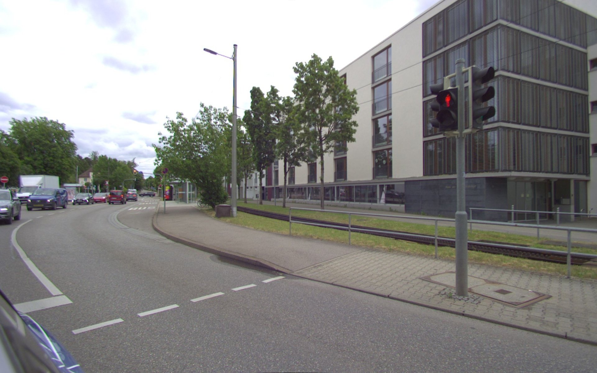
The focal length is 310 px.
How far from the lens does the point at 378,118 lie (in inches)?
1029

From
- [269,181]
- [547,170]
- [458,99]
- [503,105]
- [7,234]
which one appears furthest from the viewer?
[269,181]

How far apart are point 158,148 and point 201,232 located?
9.64 m

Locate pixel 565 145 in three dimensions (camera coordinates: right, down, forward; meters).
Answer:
(16.70, -2.39, 19.06)

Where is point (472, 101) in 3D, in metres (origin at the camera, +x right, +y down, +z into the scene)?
(2.47, -1.13, 4.30)

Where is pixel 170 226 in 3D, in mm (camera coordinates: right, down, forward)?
(-5280, 1730, 13328)

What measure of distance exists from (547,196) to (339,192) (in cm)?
1563

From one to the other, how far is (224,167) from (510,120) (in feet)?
54.3

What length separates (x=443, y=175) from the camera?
61.1ft

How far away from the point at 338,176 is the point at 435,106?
26.9m

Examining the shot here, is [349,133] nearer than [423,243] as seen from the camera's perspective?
No

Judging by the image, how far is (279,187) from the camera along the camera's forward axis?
4401 centimetres

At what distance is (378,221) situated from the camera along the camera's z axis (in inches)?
622

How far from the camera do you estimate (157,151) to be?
19.3 meters

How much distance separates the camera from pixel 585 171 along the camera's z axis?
19.6 meters

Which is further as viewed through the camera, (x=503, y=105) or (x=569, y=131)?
(x=569, y=131)

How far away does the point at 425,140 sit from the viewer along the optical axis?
21.5m

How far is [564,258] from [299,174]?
33.7 metres

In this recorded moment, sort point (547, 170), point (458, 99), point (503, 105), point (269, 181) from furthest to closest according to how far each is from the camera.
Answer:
point (269, 181) → point (547, 170) → point (503, 105) → point (458, 99)

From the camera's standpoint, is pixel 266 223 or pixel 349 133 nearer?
pixel 266 223

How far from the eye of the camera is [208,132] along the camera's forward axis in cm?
2130

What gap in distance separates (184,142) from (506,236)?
60.3ft

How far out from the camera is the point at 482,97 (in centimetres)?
432
